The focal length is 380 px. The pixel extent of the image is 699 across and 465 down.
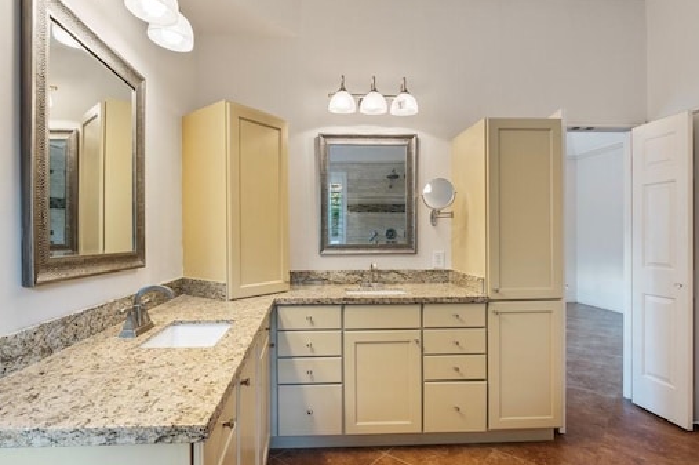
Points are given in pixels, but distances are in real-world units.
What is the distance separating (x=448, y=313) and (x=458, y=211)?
772mm

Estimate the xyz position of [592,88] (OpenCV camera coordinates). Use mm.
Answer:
(1818, -1088, 2975)

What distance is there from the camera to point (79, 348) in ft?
4.26

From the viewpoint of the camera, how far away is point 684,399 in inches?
102

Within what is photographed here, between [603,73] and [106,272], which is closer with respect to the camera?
[106,272]

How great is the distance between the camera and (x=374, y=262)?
2.81m

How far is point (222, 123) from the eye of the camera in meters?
2.22

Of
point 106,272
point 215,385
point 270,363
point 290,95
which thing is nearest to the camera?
point 215,385

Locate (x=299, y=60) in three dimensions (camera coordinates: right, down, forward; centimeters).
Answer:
(-37, -126, 273)

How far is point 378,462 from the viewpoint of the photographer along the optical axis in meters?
2.20

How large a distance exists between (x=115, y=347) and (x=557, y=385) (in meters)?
2.42

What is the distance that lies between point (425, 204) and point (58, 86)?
2.25 metres

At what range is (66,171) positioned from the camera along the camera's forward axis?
1282mm

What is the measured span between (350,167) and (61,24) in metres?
1.86

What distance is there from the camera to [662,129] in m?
2.69

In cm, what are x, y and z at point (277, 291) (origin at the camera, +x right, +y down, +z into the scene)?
(-47, 38, 246)

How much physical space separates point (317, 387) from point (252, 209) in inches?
44.5

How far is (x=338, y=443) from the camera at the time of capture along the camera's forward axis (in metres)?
2.33

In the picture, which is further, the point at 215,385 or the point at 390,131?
the point at 390,131

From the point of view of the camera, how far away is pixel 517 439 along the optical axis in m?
2.45

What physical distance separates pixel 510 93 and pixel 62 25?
2790 millimetres

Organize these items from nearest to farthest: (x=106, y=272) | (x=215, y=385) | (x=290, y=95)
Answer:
(x=215, y=385) < (x=106, y=272) < (x=290, y=95)

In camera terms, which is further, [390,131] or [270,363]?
[390,131]
